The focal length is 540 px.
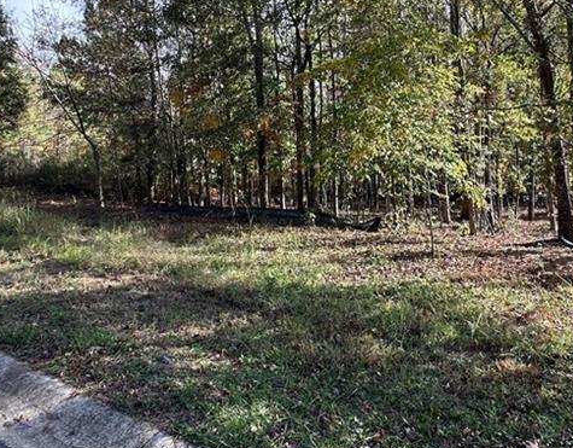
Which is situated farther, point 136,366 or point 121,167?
point 121,167

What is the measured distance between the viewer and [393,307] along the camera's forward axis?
455cm

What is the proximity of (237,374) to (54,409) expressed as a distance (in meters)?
1.00

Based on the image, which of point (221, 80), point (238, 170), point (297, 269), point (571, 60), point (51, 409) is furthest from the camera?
point (238, 170)

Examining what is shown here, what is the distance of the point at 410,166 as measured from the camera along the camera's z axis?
23.4 feet

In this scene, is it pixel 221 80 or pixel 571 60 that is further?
pixel 221 80

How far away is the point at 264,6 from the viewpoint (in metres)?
11.5

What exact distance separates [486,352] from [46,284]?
4521mm

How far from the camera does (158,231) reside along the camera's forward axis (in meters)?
10.6

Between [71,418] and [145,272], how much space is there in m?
3.50

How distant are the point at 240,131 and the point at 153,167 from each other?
4879mm

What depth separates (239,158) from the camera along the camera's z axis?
44.8ft

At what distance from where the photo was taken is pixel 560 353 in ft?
11.0

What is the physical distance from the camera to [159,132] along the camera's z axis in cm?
1489

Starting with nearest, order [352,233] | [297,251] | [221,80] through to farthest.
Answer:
[297,251]
[352,233]
[221,80]

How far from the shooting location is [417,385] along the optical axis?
3.10 meters

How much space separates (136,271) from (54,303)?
1504mm

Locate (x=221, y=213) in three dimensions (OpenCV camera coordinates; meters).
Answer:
(-1.48, -0.32, 13.13)

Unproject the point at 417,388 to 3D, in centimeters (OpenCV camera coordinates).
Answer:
(75, 90, 307)

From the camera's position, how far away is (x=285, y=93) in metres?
11.9

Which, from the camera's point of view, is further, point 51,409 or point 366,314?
point 366,314

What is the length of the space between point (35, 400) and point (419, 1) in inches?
331

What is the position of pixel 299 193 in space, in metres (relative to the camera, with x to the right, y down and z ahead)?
(0.36, -0.75, 12.59)
